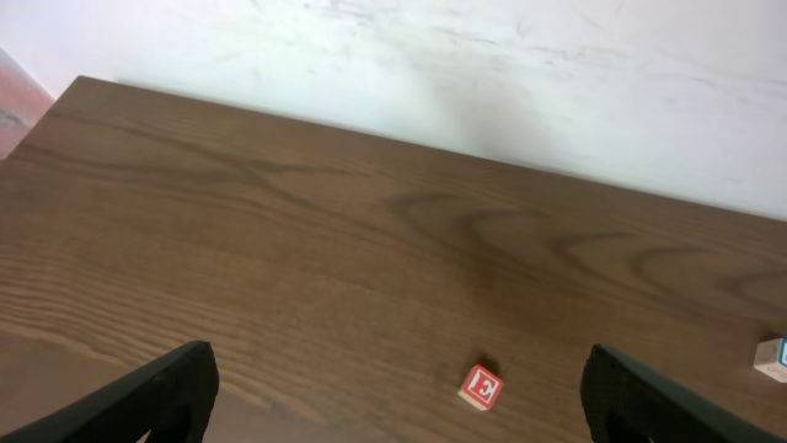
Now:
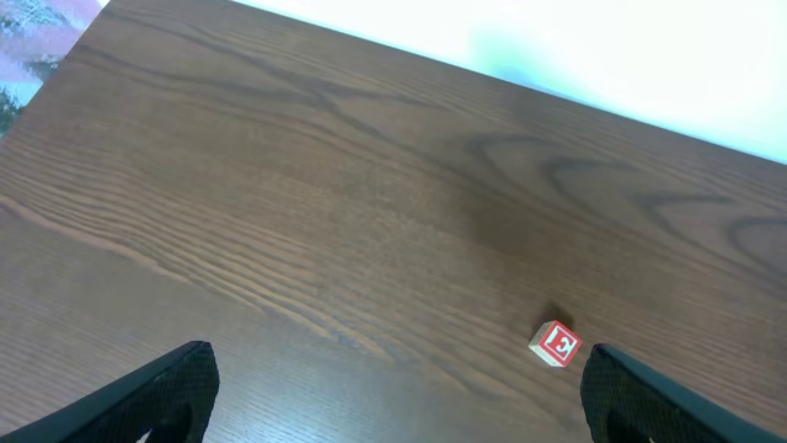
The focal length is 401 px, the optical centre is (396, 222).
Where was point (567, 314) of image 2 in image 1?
[492, 357]
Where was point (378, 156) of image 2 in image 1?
[307, 224]
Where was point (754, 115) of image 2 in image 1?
[638, 159]
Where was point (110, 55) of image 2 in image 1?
[52, 151]
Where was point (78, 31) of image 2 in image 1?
[30, 128]
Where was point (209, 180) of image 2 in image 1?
[146, 260]
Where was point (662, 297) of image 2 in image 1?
[580, 331]
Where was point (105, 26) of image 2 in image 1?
[49, 125]
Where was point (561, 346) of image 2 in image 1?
[484, 389]
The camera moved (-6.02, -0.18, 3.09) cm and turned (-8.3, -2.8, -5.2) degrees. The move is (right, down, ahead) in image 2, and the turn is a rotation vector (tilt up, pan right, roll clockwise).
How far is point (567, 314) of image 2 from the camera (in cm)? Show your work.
In image 1: (492, 357)
Lens distortion: small
Without the rotation = (492, 357) rotated by (8.3, 2.8, 5.2) degrees = (499, 305)
Parallax in x = 499 - 567 = -68 px
Pixels from centre = 499 - 396 = 103 px
Depth = (focal length * move right - pixels from centre * move ahead) / parallax = (401 * (-6.02) - 103 * 3.09) / (-68) = (-2414.02 - 318.27) / (-68) = -2732.29 / (-68) = 40.2 cm
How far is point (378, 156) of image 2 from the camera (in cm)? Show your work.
In image 1: (307, 224)
Lens distortion: small
Without the rotation = (307, 224) rotated by (8.3, 2.8, 5.2) degrees = (329, 159)
Parallax in x = 329 - 378 = -49 px
Pixels from centre = 329 - 396 = -67 px
Depth = (focal length * move right - pixels from centre * move ahead) / parallax = (401 * (-6.02) - (-67) * 3.09) / (-49) = (-2414.02 - (-207.03)) / (-49) = -2206.99 / (-49) = 45.0 cm
